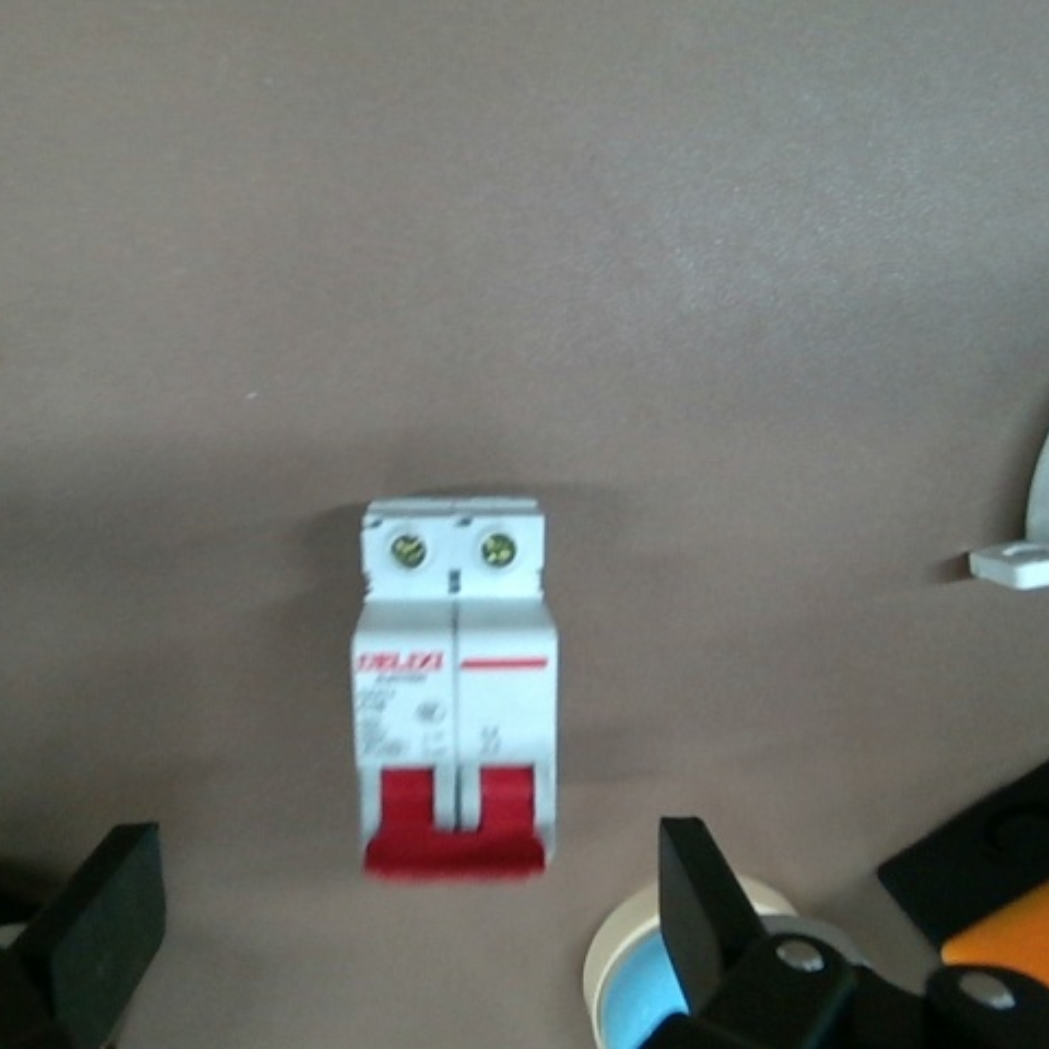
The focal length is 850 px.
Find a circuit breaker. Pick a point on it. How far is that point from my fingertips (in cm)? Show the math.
Where the fingertips would meet: at (410, 835), depth ≈ 16.4 cm
Circuit breaker: at (455, 689), depth ≈ 14.7 cm
Forward = object depth - fingertip depth = 14.7 - 16.4 = -1.7 cm
Right of the fingertips ≈ 0.9 cm
Down from the fingertips ≈ -3.2 cm
Total distance = √(forward² + right² + down²) = √((-1.7)² + 0.9² + (-3.2)²) = 3.7 cm
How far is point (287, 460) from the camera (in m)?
0.203
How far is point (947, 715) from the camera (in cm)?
21.7
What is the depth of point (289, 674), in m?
0.213
